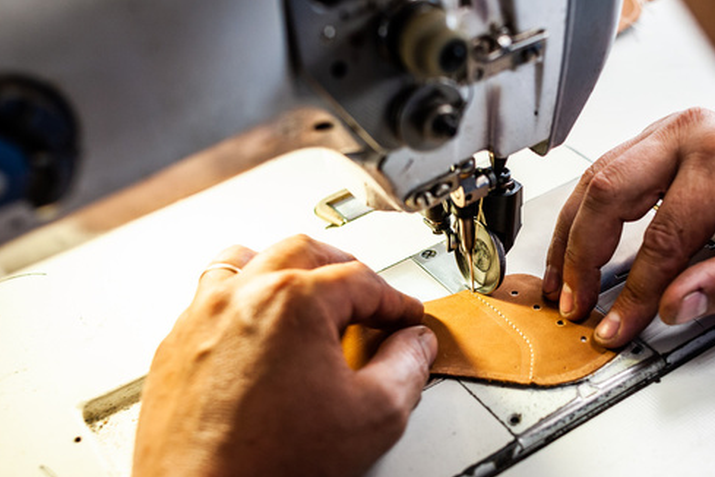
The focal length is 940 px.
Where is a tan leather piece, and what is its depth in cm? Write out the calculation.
Location: (502, 337)
Endpoints: (350, 331), (613, 354)
Apparent size = √((613 - 350)² + (354 - 331)²) = 264 px
Actual size ≈ 11.5 cm
Distance = focal length × actual size / apparent size = 940 × 11.5 / 264 = 40.9 cm
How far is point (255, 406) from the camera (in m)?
0.34
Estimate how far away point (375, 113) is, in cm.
32.8
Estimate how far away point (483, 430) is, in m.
0.38
